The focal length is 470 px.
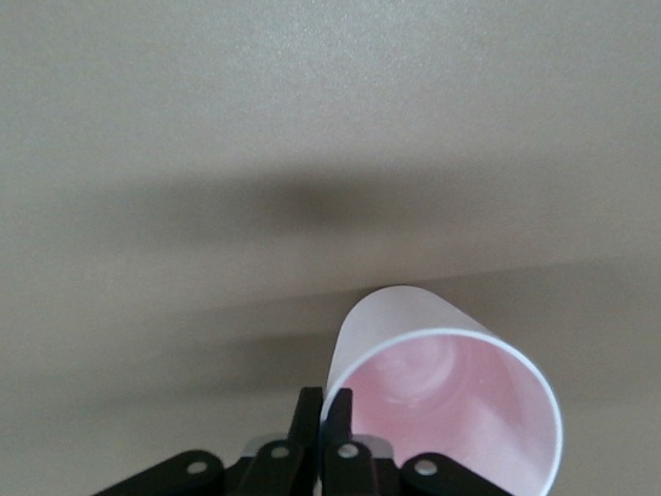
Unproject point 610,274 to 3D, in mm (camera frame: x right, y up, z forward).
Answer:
(129, -12, 209)

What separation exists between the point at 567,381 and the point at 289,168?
0.17 m

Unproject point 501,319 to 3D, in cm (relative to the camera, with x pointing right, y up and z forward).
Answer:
(8.0, -3.4, 21.5)

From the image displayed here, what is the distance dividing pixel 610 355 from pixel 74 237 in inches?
9.95

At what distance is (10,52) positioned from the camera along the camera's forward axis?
188 mm

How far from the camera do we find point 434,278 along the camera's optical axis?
21.0cm

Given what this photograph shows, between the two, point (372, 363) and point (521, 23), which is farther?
point (372, 363)

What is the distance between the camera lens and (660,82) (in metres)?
0.19

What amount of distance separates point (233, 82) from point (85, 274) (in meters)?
0.11

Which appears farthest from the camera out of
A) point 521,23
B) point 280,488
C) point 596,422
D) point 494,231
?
point 596,422

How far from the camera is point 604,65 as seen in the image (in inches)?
7.27

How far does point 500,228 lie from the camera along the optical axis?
0.668 ft

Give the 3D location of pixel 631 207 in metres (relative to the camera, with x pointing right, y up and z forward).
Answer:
(0.134, 0.018, 0.200)

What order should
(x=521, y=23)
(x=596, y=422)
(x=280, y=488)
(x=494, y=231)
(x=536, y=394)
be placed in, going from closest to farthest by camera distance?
(x=280, y=488) → (x=536, y=394) → (x=521, y=23) → (x=494, y=231) → (x=596, y=422)

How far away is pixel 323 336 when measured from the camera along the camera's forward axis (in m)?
0.22

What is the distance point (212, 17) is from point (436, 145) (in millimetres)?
103

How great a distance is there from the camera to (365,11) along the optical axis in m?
0.18

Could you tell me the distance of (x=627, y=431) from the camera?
231 mm

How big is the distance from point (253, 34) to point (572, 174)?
14.5 cm

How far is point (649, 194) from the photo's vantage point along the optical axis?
0.20 meters

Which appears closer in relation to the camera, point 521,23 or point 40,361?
point 521,23

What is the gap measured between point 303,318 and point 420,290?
5.5 centimetres

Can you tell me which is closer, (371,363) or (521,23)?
(521,23)
